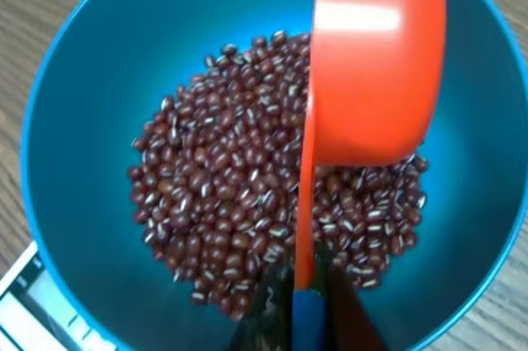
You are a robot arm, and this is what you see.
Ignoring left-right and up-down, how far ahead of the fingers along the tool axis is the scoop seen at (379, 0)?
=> The scoop seen at (379, 0) is 2.7 cm ahead.
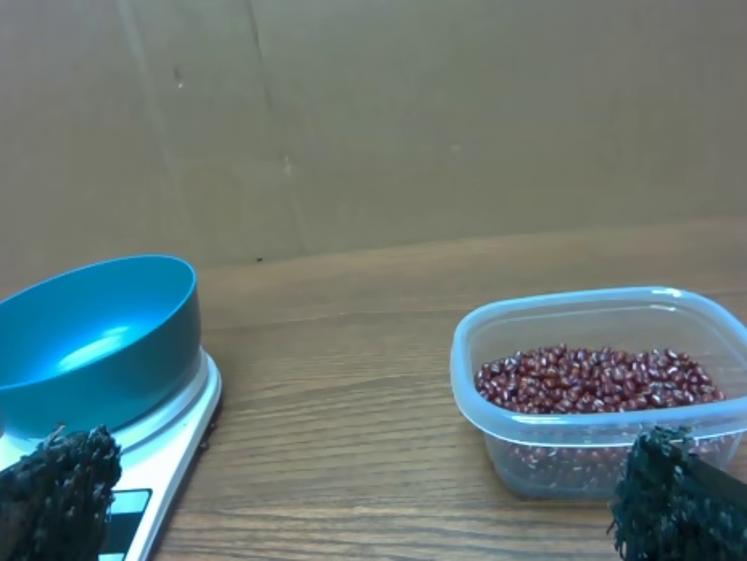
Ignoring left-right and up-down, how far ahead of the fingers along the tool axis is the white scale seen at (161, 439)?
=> The white scale is 19.5 cm ahead.
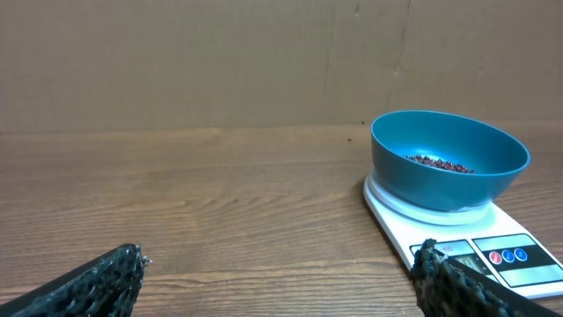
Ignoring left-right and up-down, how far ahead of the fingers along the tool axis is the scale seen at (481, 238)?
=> The scale is 16.7 cm ahead.
